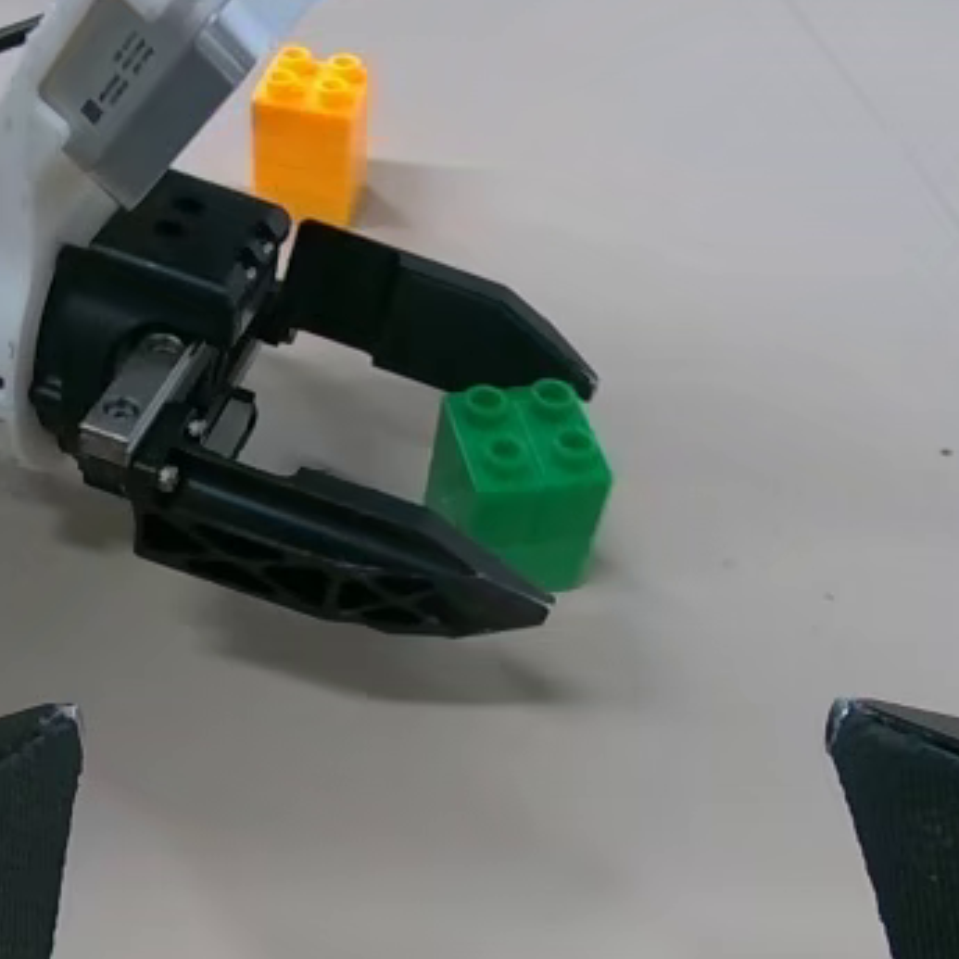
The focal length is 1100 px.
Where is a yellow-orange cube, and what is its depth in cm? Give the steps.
Position in the image: (309, 129)
Opposite edges: (247, 130), (366, 138)
Apparent size = √((366 - 247)² + (138 - 130)²) = 119 px
Physical size ≈ 3.4 cm
Depth = focal length · physical size / apparent size = 1100 · 3.4 / 119 = 31.4 cm
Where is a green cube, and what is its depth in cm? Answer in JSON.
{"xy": [518, 476], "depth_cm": 22.4}
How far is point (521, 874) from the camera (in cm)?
20.7
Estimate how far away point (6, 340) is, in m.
0.197
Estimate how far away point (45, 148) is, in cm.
17.9
